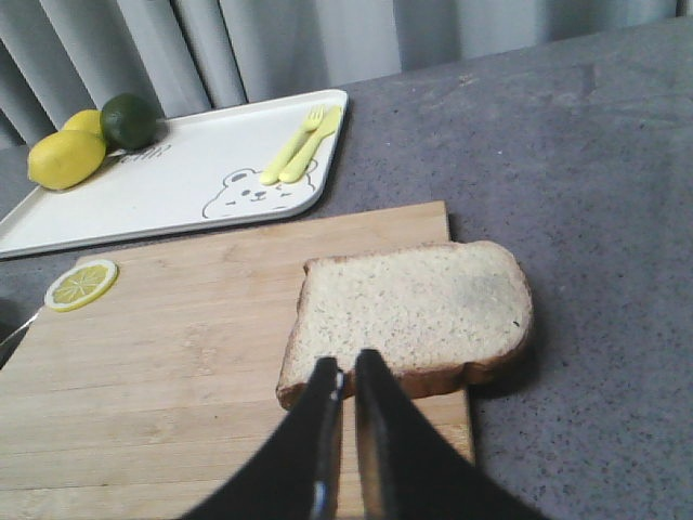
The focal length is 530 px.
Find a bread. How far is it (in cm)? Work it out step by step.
Position in the image: (444, 309)
Edges: (289, 337), (532, 307)
Size in the image = √((532 - 289)² + (337 - 307)²) = 245 px
Actual size ≈ 13.5 cm
Distance = focal length · actual size / size in the image = 530 · 13.5 / 245 = 29.2 cm
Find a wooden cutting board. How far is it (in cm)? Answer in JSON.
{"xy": [138, 398], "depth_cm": 32.6}
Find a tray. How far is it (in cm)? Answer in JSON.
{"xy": [193, 181], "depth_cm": 57.9}
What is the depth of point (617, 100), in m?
0.499
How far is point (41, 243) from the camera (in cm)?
53.0
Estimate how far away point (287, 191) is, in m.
0.510
